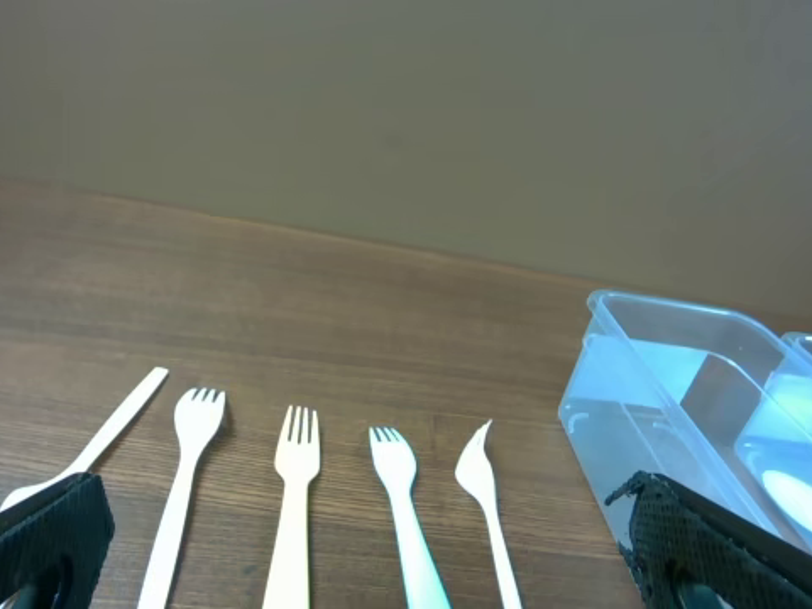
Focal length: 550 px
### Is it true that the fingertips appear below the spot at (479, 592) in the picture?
No

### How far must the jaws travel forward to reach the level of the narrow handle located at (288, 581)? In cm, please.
10.4 centimeters

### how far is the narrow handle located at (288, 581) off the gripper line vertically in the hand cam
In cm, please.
Down by 15.8 centimeters

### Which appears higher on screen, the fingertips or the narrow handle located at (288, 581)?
The fingertips

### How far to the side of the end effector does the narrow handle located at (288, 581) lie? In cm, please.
Left by 3.9 centimeters

